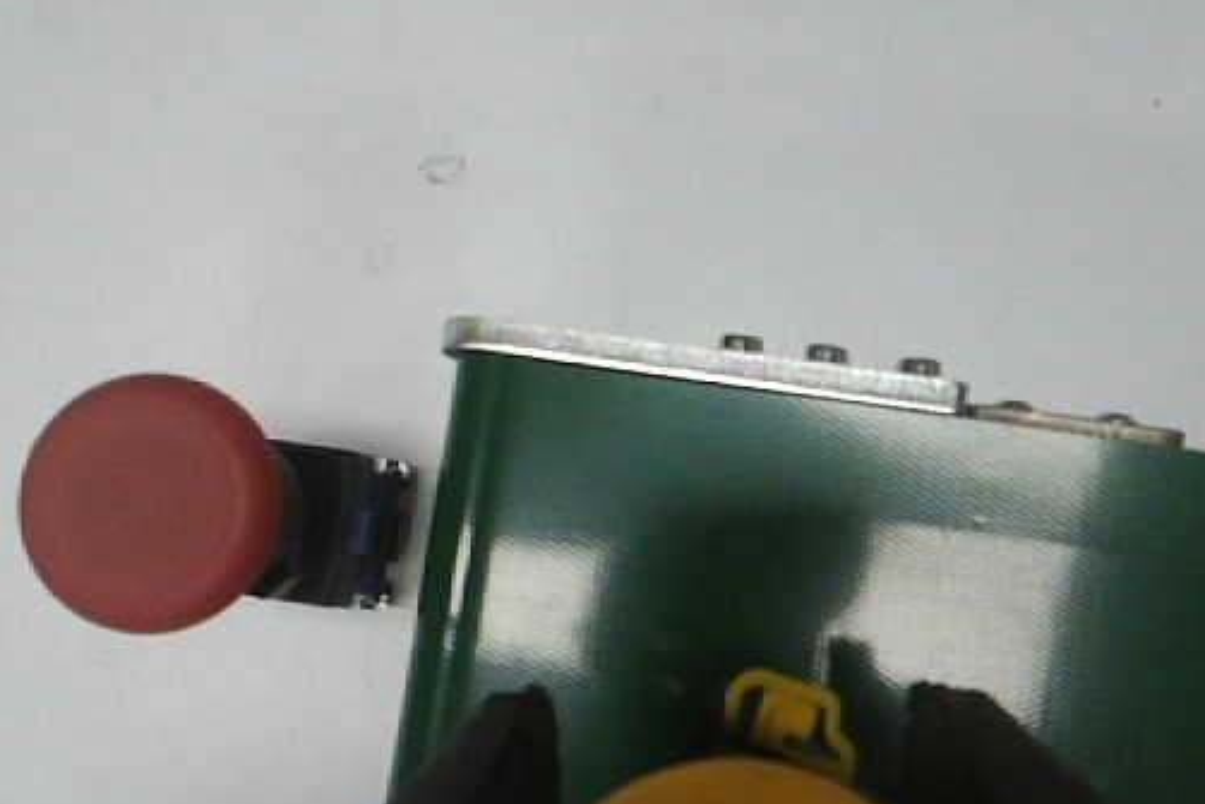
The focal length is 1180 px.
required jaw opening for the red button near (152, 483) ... 3.8 cm
